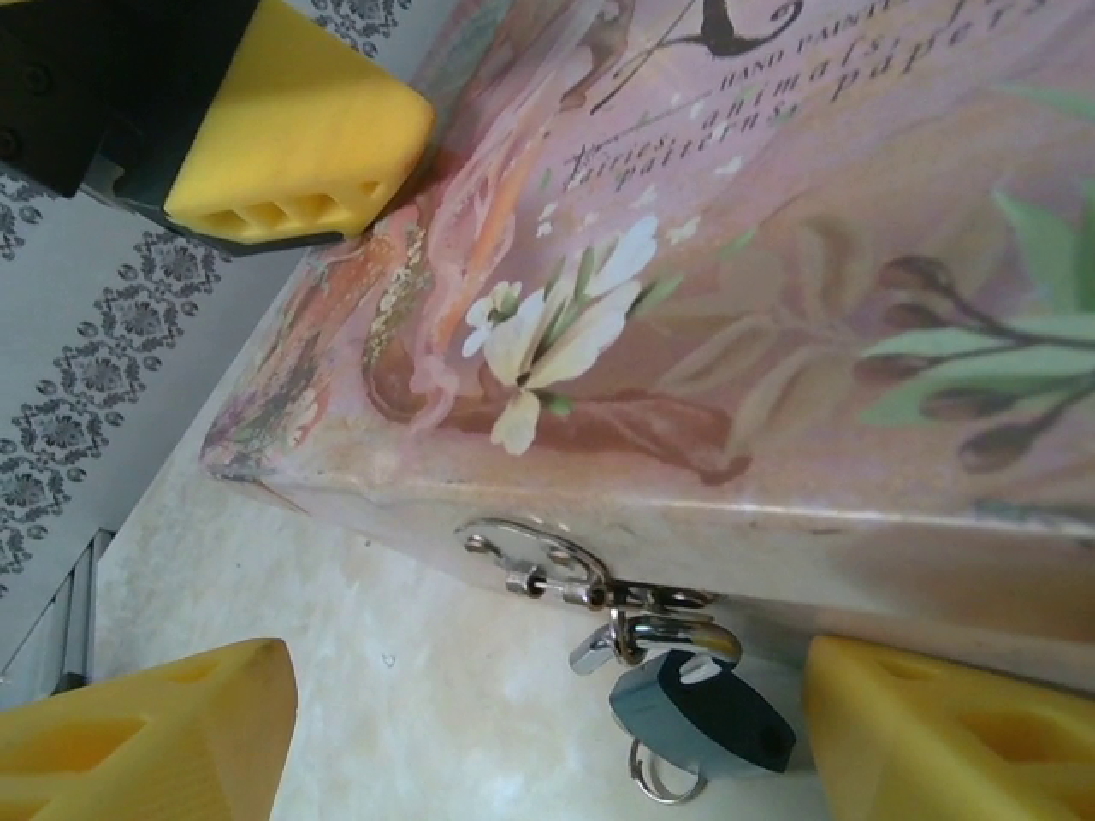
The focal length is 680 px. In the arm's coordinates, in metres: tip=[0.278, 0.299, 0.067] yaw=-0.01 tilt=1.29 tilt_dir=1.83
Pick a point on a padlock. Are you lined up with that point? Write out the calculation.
Padlock: at (707, 719)
Spot straight below the gripper: (664, 719)
Gap right in the picture ≈ 0.006 m
Gap up in the picture ≈ 0.000 m
Picture right, in the arm's axes = (cos(yaw), sin(yaw)) = (cos(-0.01), sin(-0.01)) = (1.000, -0.010)
Picture up, in the arm's axes = (-sin(yaw), cos(yaw)) = (0.010, 1.000)
Move = gap right × picture right + gap up × picture up = 0.006 × (1.000, -0.010) + 0.000 × (0.010, 1.000) = (0.006, 0.000) m
New position = tip + move = (0.278, 0.299) + (0.006, 0.000) = (0.284, 0.299) m
Distance to move = √(0.006² + 0.000²) = 0.006 m
Lined up (within 0.02 m)? 0.006 < 0.02, so yes
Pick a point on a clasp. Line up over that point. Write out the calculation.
Clasp: at (543, 570)
Spot straight below the gripper: (664, 719)
Gap right in the picture ≈ 0.012 m, after correcting for the viewing angle (in raw pixels, the point is left of the landing spot)
Gap up in the picture ≈ 0.005 m
Picture right, in the arm's axes = (cos(yaw), sin(yaw)) = (cos(-0.01), sin(-0.01)) = (1.000, -0.010)
Picture up, in the arm's axes = (-sin(yaw), cos(yaw)) = (0.010, 1.000)
Move = gap right × picture right + gap up × picture up = 0.012 × (1.000, -0.010) + 0.005 × (0.010, 1.000) = (0.012, 0.005) m
New position = tip + move = (0.278, 0.299) + (0.012, 0.005) = (0.290, 0.304) m
Distance to move = √(0.012² + 0.005²) = 0.013 m
Lined up to begin with (within 0.02 m)? 0.013 < 0.02, so yes
